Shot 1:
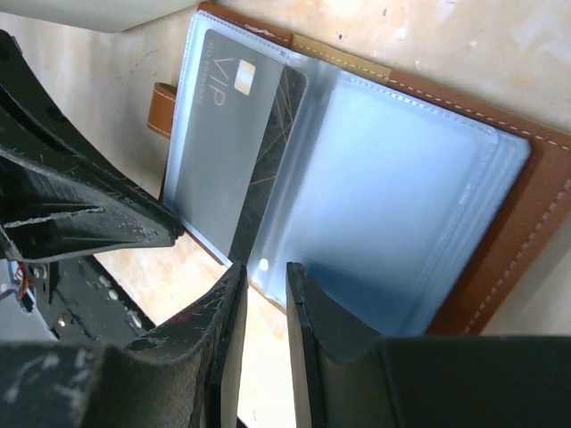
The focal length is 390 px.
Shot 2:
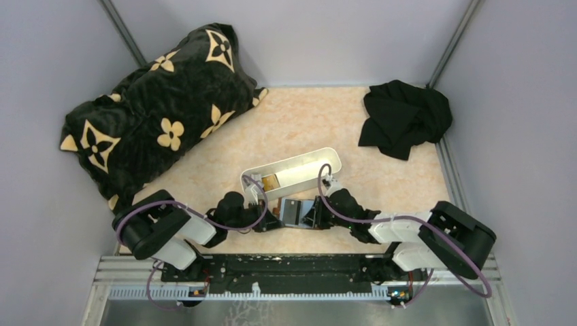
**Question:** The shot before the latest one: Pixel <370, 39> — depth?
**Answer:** 12.5 centimetres

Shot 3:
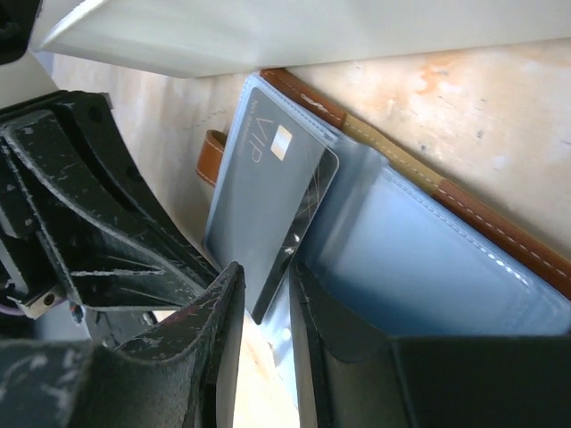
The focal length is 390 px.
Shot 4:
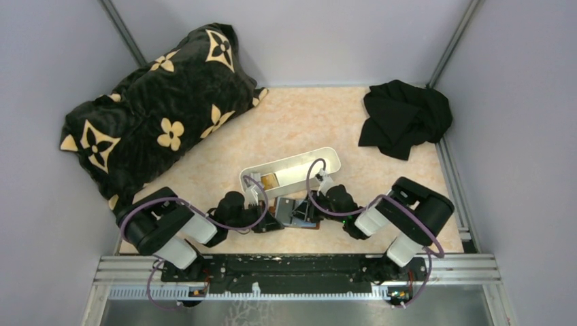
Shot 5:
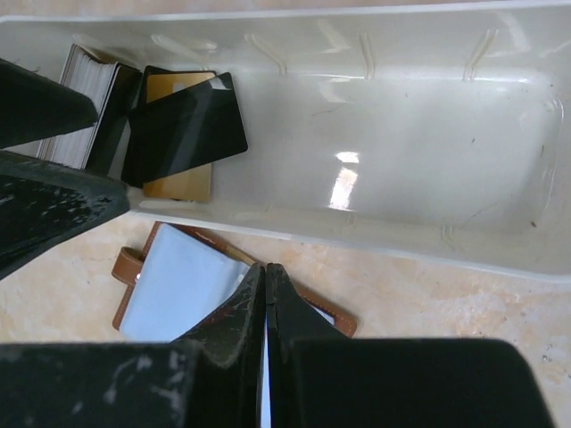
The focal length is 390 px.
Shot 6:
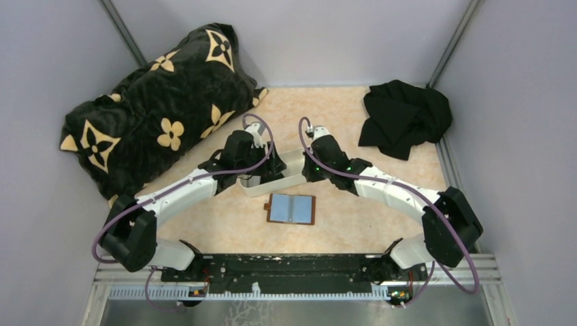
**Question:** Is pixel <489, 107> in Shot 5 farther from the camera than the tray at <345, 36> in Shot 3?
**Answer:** yep

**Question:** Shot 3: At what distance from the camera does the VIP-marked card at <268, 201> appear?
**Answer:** 15.3 centimetres

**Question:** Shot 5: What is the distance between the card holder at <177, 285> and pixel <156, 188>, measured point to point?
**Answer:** 7.0 centimetres

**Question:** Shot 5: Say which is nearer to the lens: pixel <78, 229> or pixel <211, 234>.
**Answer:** pixel <78, 229>

